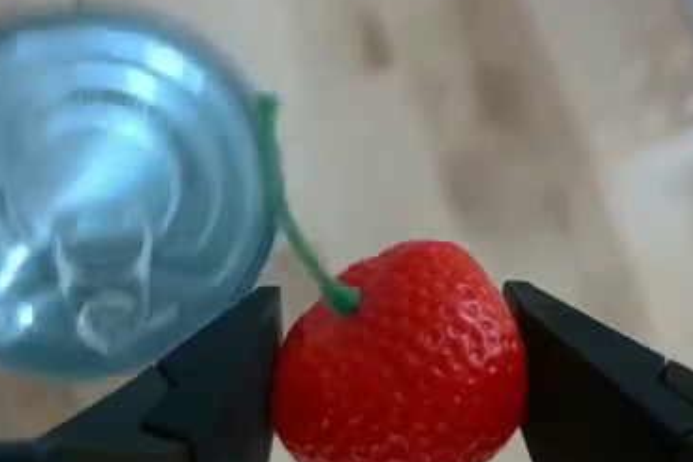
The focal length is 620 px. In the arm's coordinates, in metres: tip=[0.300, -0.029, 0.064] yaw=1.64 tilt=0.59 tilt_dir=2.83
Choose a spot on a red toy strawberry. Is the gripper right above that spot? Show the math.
Red toy strawberry: at (403, 374)
Going straight down, the gripper lands at: (404, 318)
Offset right in the picture ~ -0.008 m
Offset up in the picture ~ -0.008 m
Picture right, in the arm's axes = (cos(yaw), sin(yaw)) = (cos(1.64), sin(1.64)) = (-0.069, 0.998)
Picture up, in the arm's axes = (-sin(yaw), cos(yaw)) = (-0.998, -0.069)
Move = offset right * picture right + offset up * picture up = -0.008 * (-0.069, 0.998) + (-0.008) * (-0.998, -0.069) = (0.009, -0.007) m
New position = tip + move = (0.300, -0.029) + (0.009, -0.007) = (0.309, -0.036) m
Length of the move = sqrt(0.009**2 + (-0.007)**2) = 0.011 m
Lined up (within 0.02 m)? 0.011 < 0.02, so yes
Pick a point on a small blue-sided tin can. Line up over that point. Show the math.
Small blue-sided tin can: at (70, 185)
Going straight down, the gripper lands at: (404, 318)
Offset right in the picture ~ -0.064 m
Offset up in the picture ~ 0.030 m
Picture right, in the arm's axes = (cos(yaw), sin(yaw)) = (cos(1.64), sin(1.64)) = (-0.069, 0.998)
Picture up, in the arm's axes = (-sin(yaw), cos(yaw)) = (-0.998, -0.069)
Move = offset right * picture right + offset up * picture up = -0.064 * (-0.069, 0.998) + 0.030 * (-0.998, -0.069) = (-0.026, -0.066) m
New position = tip + move = (0.300, -0.029) + (-0.026, -0.066) = (0.274, -0.095) m
Length of the move = sqrt((-0.026)**2 + (-0.066)**2) = 0.071 m
Lined up before moving (within 0.02 m)? 0.071 >= 0.02, so no
